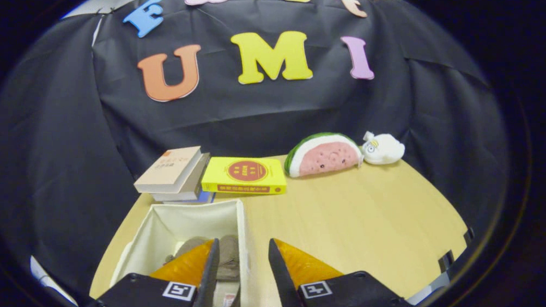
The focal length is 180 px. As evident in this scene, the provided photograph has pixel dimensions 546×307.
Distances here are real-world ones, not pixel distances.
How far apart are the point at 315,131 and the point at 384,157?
1.305 ft

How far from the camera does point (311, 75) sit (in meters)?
0.775

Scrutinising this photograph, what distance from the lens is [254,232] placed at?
395 mm

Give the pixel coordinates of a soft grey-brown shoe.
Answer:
(229, 271)

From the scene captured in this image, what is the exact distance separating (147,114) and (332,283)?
39.15 inches

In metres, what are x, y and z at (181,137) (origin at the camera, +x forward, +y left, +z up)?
(0.803, 0.457, 0.101)

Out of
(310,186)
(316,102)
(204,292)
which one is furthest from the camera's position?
(316,102)

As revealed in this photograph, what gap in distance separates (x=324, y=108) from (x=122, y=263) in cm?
98.6

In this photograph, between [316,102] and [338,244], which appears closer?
[338,244]

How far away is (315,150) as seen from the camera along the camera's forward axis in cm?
59.5

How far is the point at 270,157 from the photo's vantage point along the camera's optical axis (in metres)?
0.902

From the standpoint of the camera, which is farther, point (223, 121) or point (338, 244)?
point (223, 121)

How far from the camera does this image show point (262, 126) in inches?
33.37

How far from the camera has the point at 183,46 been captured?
2.050 feet

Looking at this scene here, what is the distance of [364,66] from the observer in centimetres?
74.9

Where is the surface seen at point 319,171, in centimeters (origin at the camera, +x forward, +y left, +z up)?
(61.1, -16.6, -7.2)

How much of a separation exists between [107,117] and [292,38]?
1110mm

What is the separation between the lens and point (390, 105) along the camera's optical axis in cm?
87.5

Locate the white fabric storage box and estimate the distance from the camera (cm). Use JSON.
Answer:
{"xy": [151, 238], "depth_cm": 23.4}
